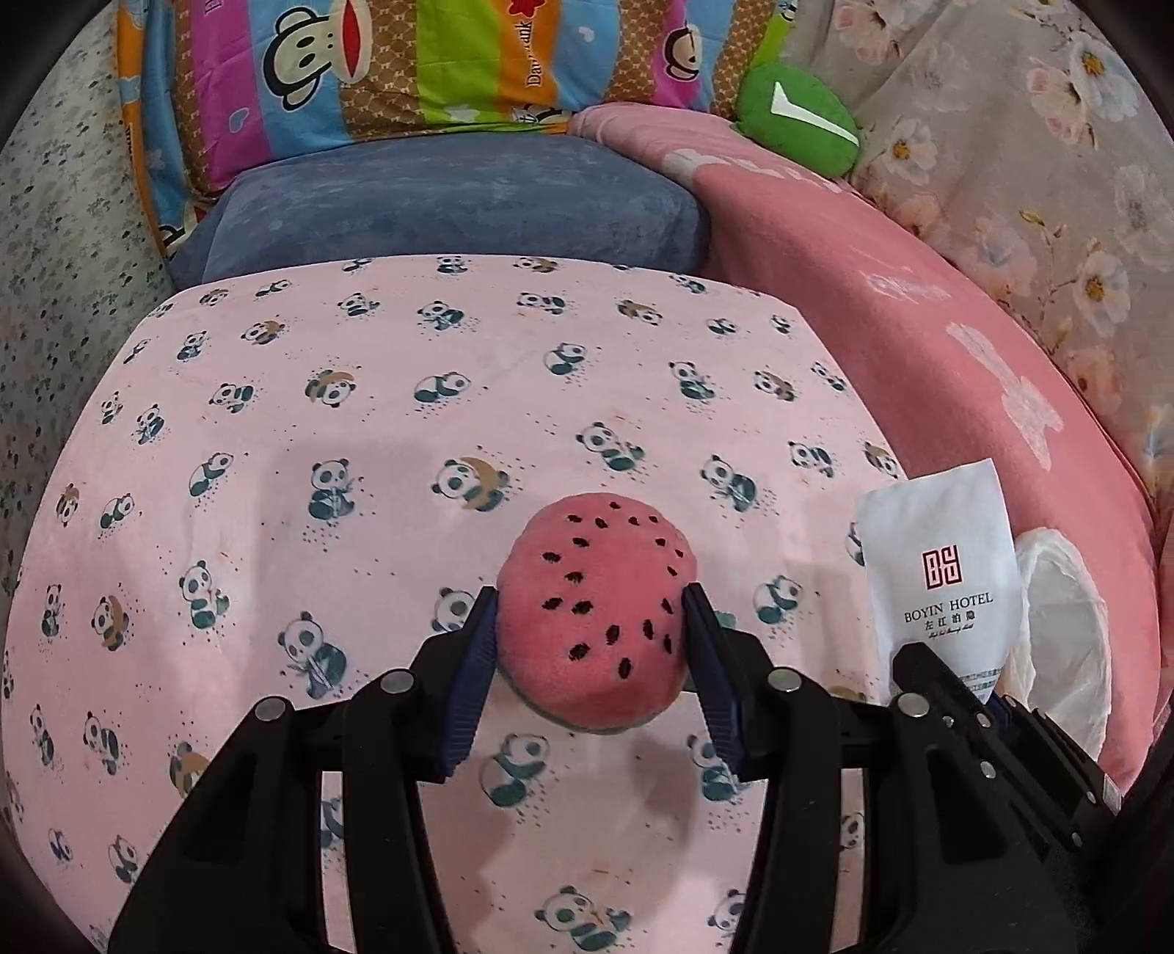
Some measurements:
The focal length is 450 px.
Operator: I'm about to grab the plush watermelon toy at (596,571). How wide is it, in meters?
Robot: 0.045 meters
Operator: Estimate the camera's range to the panda-print cloth. (in meters)
Robot: 0.195 meters
Operator: Work out how far the panda-print cloth at (291,485) is from the blue cushion at (475,194). (in meters)
Robot: 0.442 meters
